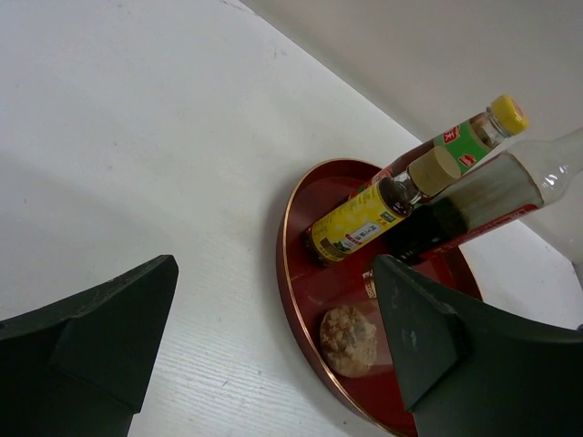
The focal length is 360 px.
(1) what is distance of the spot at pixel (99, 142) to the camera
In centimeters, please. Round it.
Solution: 28 cm.
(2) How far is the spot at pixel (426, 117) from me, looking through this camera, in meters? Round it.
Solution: 0.63 m.
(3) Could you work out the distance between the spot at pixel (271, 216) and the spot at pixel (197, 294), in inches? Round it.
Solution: 4 in.
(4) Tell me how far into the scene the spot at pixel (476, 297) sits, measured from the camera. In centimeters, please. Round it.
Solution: 45 cm.
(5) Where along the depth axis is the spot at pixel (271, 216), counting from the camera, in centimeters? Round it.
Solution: 35 cm.
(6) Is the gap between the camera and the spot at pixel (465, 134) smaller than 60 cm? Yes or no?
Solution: Yes.
